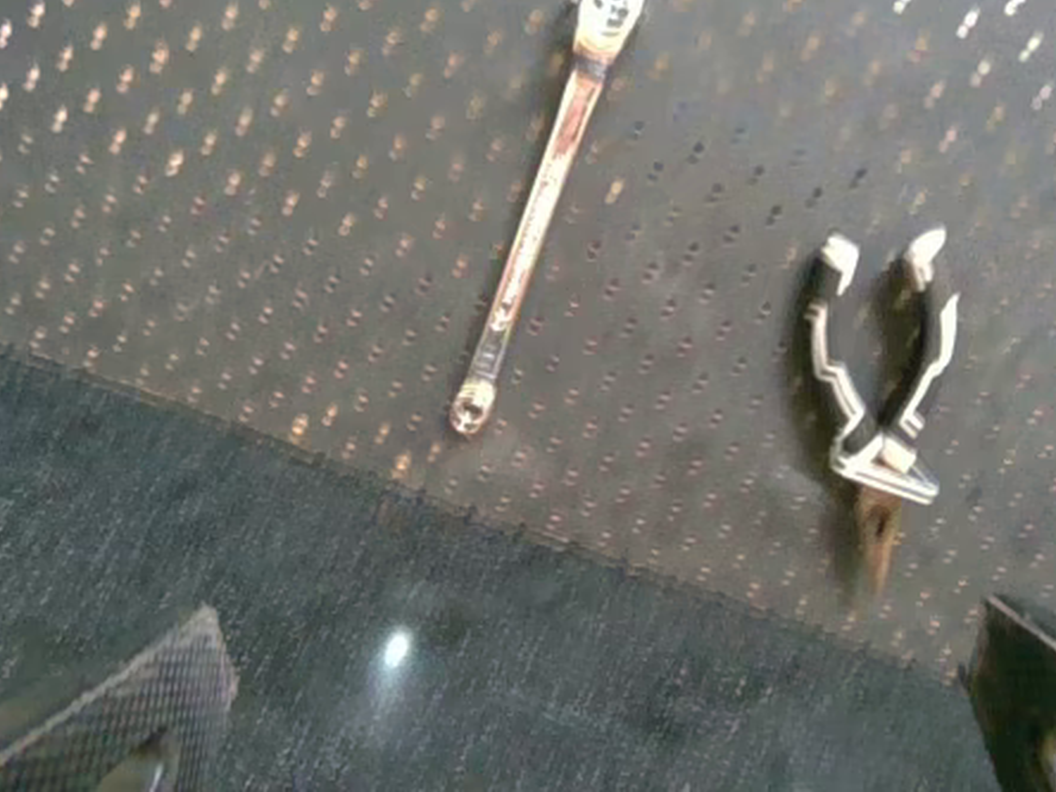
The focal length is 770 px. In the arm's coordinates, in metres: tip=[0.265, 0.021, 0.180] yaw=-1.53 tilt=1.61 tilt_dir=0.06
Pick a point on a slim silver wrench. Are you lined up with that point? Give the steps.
Slim silver wrench: at (538, 200)
Spot straight below the gripper: below the picture
Offset right in the picture ≈ -0.033 m
Offset up in the picture ≈ 0.241 m
Picture right, in the arm's axes = (cos(yaw), sin(yaw)) = (cos(-1.53), sin(-1.53)) = (0.041, -0.999)
Picture up, in the arm's axes = (-sin(yaw), cos(yaw)) = (0.999, 0.041)
Move = offset right · picture right + offset up · picture up = -0.033 · (0.041, -0.999) + 0.241 · (0.999, 0.041) = (0.239, 0.043) m
Goal = tip + move = (0.265, 0.021) + (0.239, 0.043) = (0.504, 0.064) m
Length of the move = √(0.239² + 0.043²) = 0.243 m
Lined up (within 0.02 m)? 0.243 ≥ 0.02, so no
